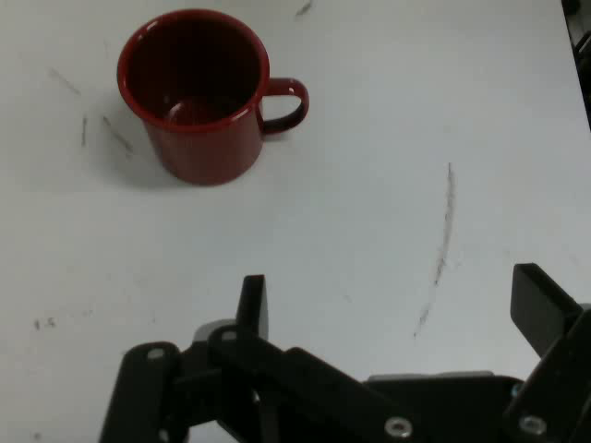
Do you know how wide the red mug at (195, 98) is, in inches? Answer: 4.8 in
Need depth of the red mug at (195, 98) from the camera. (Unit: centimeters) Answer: 46.6 cm
